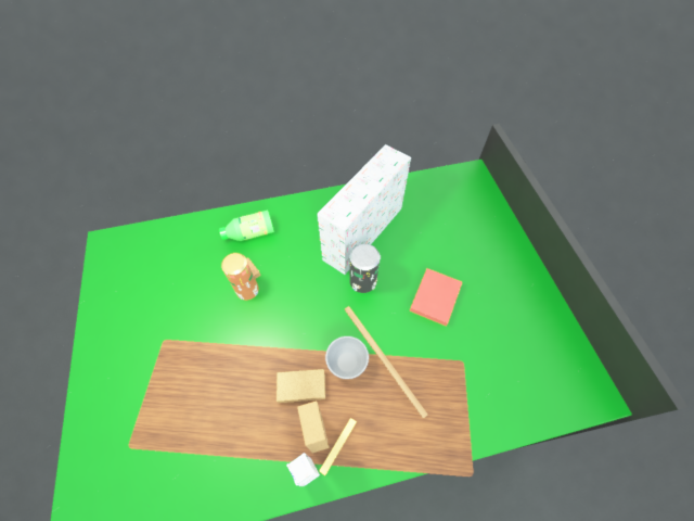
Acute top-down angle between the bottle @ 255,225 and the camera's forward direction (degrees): 72°
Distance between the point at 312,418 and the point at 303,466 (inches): 3 inches
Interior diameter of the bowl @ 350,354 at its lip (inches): 3 inches
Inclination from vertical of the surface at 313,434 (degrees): 90°
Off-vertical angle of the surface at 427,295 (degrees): 90°
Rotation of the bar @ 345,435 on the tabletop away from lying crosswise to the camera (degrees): 57°
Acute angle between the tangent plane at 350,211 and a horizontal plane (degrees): 1°
